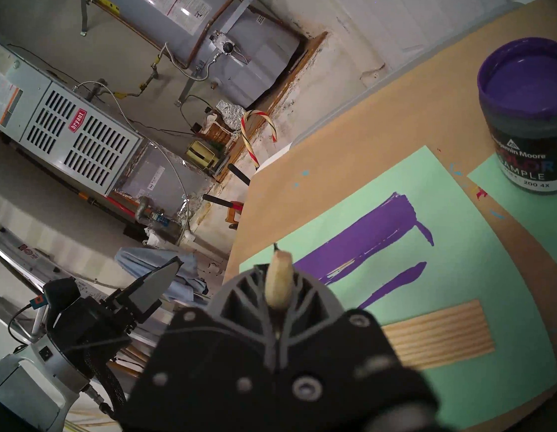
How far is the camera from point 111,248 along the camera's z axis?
1.282 m

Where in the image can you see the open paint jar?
(531, 115)

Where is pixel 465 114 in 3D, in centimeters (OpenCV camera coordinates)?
(17.9, -9.4, 20.2)

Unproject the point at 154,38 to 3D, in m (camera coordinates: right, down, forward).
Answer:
(-0.736, -1.050, 1.227)

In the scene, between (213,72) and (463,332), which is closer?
(463,332)

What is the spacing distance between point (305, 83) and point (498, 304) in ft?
4.840

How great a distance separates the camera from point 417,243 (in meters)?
0.185

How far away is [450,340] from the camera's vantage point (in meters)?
0.137

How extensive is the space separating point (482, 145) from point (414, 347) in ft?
0.557

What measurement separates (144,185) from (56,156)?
1.538ft

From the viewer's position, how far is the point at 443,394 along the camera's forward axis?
12.3 cm

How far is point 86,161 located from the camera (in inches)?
40.38

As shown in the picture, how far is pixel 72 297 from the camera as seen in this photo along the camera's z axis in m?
0.245

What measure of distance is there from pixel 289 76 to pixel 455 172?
1.414 m

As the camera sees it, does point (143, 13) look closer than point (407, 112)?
No

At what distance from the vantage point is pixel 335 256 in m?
0.239

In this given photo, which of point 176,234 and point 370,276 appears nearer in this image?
point 370,276

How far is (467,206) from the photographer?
0.168 m
